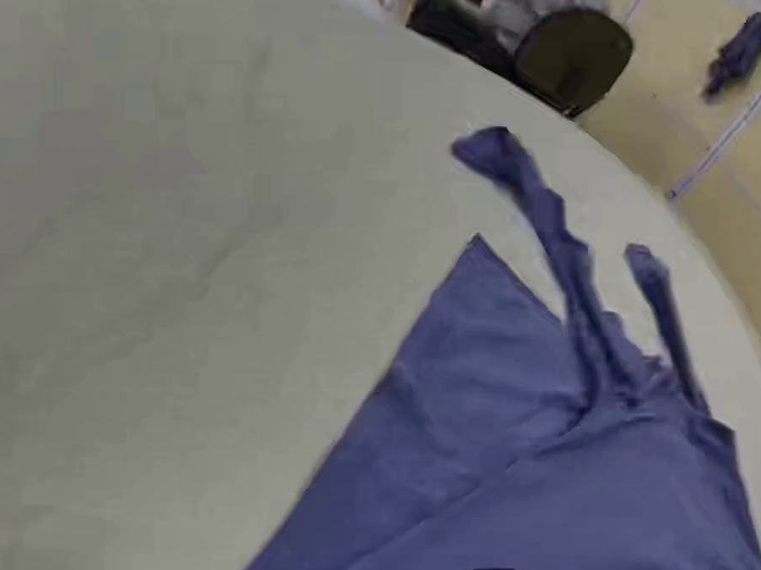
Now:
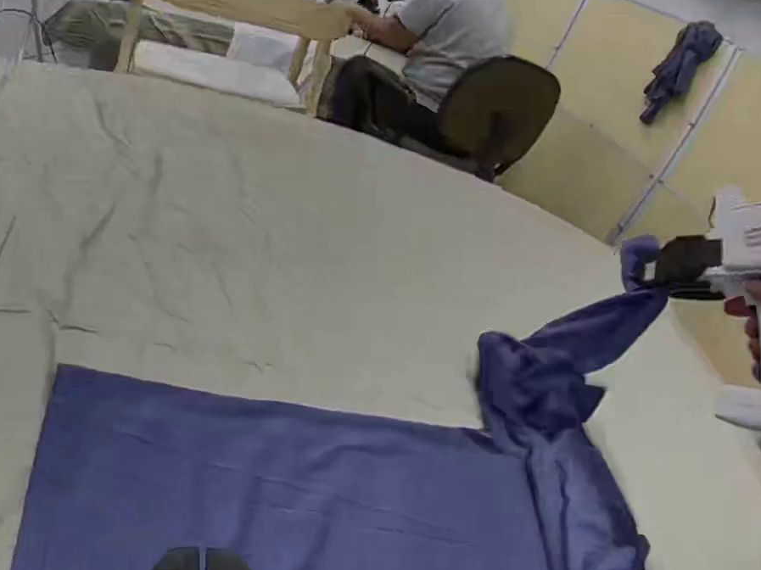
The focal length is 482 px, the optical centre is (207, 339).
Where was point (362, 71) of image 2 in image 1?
[442, 5]
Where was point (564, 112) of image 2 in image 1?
[632, 73]
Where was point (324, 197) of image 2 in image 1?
[442, 89]
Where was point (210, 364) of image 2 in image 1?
[393, 180]
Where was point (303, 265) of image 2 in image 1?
[442, 131]
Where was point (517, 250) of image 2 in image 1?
[598, 175]
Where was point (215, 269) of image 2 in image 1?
[374, 115]
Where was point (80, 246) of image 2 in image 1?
[255, 74]
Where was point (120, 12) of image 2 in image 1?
out of view
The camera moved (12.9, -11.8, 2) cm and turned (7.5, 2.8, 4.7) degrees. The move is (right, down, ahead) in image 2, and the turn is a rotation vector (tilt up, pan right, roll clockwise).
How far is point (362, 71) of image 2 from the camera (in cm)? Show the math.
In image 1: (442, 5)
Lens distortion: too large to triangulate
Depth ~ 153.1 cm
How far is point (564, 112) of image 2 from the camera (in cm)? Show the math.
In image 1: (632, 73)
Lens distortion: too large to triangulate
Depth ~ 169.3 cm
